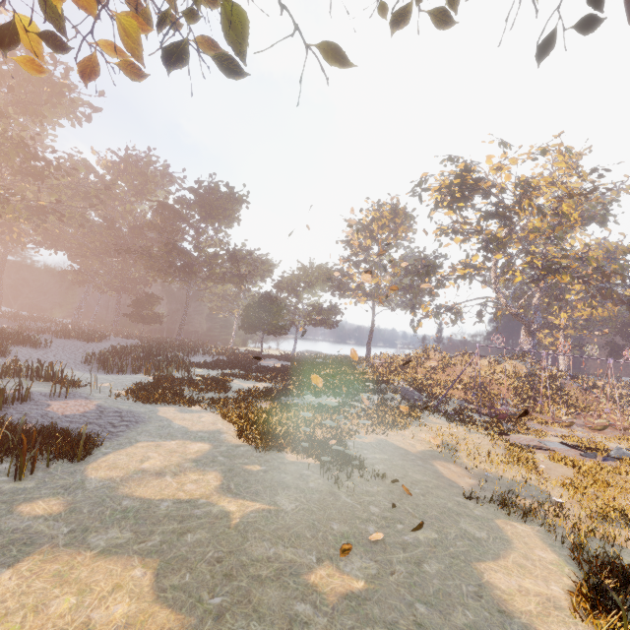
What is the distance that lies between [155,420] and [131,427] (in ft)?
3.84

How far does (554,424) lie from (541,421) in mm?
1474

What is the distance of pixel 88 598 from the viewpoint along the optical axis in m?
4.92

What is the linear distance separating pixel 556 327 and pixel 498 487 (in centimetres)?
6697

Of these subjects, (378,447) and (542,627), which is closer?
(542,627)

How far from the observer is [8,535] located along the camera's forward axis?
6.00 metres

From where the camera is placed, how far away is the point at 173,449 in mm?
10750

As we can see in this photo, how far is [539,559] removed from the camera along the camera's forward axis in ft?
24.0

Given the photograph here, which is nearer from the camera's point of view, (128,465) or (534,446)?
(128,465)

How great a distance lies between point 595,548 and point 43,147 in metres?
82.2

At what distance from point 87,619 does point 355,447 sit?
10035mm

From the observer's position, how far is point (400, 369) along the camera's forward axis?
41562 mm

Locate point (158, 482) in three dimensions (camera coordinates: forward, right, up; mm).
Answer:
(8516, -4218, -4537)

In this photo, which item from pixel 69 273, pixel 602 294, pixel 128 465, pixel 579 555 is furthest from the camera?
pixel 69 273

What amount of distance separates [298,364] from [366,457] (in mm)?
27348

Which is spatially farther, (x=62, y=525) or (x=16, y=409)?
(x=16, y=409)

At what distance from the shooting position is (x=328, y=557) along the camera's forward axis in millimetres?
6445

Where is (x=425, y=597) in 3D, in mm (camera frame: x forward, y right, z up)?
(5809, 2042, -5201)

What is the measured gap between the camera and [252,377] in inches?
1000

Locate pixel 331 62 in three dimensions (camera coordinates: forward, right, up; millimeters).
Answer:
(5469, 282, 4384)

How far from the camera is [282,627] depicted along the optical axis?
4832mm

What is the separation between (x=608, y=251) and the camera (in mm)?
32656

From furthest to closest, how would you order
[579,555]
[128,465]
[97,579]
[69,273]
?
[69,273] > [128,465] > [579,555] > [97,579]
